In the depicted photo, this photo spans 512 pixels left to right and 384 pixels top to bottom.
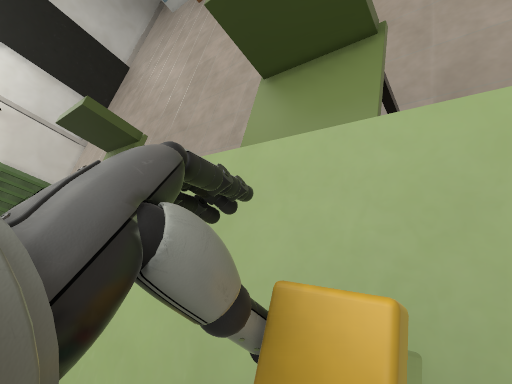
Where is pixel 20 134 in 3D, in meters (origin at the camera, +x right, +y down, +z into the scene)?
(-3.075, -0.751, 3.656)

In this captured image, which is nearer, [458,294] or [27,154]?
[458,294]

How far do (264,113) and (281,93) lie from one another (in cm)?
9.4

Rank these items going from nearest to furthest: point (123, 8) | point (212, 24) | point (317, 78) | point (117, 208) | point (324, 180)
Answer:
1. point (117, 208)
2. point (324, 180)
3. point (317, 78)
4. point (212, 24)
5. point (123, 8)

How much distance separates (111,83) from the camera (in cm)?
457.6

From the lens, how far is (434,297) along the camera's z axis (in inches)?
9.45

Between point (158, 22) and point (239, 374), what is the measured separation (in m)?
6.09

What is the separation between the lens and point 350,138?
1.214 ft

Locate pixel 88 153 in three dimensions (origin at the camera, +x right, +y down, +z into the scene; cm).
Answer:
(-237.7, -54.6, 397.3)

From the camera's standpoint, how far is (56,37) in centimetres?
401.5

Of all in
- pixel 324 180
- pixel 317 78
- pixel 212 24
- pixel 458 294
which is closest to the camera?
pixel 458 294

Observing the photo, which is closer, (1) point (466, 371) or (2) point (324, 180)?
(1) point (466, 371)

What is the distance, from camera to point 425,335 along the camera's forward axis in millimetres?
232

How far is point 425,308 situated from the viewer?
0.24 meters

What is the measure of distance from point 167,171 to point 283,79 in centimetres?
104.9

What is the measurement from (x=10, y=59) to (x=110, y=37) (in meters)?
1.55

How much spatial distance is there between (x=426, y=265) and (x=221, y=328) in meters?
0.24

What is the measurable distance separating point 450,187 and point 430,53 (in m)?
1.30

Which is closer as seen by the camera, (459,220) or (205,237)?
(205,237)

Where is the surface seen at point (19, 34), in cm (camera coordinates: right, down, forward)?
(-311.6, -207.5, 368.9)

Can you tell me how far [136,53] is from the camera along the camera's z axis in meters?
4.99

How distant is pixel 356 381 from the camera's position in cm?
7.2

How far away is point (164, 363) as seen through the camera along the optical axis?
0.39 metres
